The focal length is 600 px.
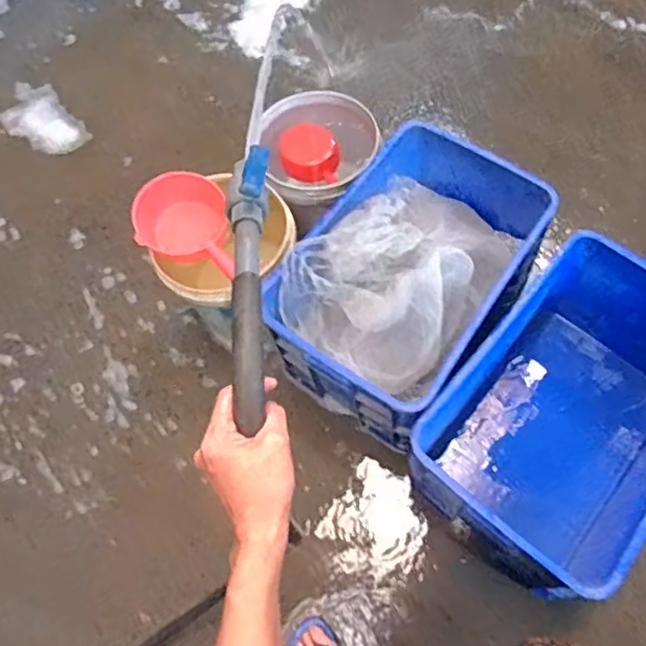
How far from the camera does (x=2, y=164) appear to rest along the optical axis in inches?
76.89

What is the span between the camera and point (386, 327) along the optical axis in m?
1.258

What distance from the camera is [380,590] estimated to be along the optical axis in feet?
4.414

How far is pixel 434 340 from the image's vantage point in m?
1.217

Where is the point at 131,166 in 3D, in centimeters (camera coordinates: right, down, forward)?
(-58.1, -49.4, 192.5)

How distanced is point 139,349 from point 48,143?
0.793m

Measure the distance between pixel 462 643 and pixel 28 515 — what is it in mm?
1018

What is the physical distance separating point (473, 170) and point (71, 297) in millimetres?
1147

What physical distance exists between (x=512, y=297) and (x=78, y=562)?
1130mm

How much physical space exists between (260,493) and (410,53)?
179.1cm

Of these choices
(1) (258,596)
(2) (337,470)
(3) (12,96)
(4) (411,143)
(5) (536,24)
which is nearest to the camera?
(1) (258,596)

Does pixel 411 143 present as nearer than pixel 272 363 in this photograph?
Yes

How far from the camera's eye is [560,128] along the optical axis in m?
1.736

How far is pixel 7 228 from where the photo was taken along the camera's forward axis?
1.860m

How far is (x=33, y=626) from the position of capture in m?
1.419

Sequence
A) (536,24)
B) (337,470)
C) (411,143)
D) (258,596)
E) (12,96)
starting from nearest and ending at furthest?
(258,596) → (411,143) → (337,470) → (536,24) → (12,96)

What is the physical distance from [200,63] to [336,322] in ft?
3.949

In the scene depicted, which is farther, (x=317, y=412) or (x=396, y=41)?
(x=396, y=41)

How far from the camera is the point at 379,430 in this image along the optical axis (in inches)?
57.11

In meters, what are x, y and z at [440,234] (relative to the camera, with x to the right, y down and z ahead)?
(0.290, -0.216, 1.406)

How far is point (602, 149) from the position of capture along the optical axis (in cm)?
168.1

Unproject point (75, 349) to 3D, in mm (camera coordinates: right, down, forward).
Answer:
(-634, 60, 1685)

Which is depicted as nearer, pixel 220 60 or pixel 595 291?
pixel 595 291
